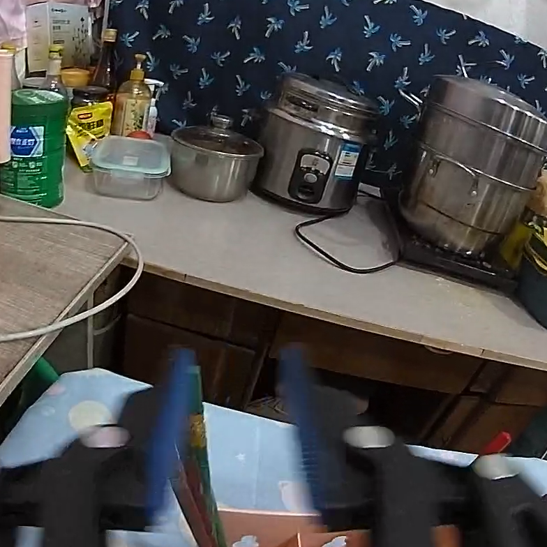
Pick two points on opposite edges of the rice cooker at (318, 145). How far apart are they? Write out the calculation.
Actual size ~ 21.6 cm
Edge pixels: (262, 127), (363, 161)
Apparent size = sqrt((363 - 262)**2 + (161 - 127)**2) = 107 px
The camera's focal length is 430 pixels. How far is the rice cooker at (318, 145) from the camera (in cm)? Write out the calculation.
Distance from the camera = focal length * actual size / apparent size = 430 * 21.6 / 107 = 86.8 cm
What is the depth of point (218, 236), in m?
0.716
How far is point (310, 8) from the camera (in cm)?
92.5
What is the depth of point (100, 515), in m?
0.060
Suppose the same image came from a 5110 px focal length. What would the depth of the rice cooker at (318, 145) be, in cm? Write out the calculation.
Distance from the camera = focal length * actual size / apparent size = 5110 * 21.6 / 107 = 1031.6 cm
